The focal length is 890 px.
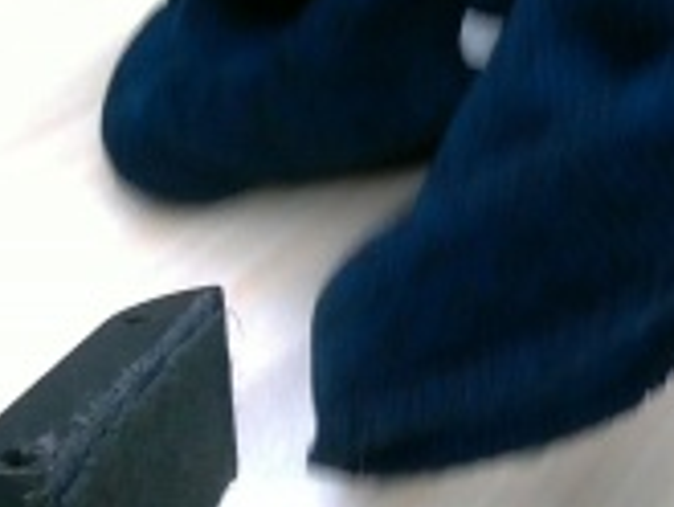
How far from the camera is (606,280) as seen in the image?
14.3 cm

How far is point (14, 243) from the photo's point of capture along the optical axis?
9.17 inches

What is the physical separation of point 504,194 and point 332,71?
7.5 cm

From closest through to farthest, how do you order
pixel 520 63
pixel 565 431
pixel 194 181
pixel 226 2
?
pixel 520 63 < pixel 565 431 < pixel 226 2 < pixel 194 181

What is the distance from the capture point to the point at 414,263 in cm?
15.1

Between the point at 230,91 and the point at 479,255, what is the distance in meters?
0.088

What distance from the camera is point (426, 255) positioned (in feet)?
0.490

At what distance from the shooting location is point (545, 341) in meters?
0.152

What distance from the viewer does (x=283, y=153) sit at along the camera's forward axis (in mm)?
225

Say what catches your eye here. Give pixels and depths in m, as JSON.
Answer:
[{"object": "blue fabric", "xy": [610, 100], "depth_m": 0.129}]

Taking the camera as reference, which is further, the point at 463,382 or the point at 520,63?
the point at 463,382

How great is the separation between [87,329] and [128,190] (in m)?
0.043

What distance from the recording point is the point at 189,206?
0.238m

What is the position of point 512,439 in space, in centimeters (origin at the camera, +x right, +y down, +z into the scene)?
(3.6, 3.8, 17.8)

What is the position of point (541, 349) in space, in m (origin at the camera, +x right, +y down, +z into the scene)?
(0.036, 0.017, 0.153)

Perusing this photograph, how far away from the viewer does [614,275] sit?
14.2 cm

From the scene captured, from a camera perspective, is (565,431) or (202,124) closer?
(565,431)

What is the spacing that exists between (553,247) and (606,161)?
1.8 centimetres
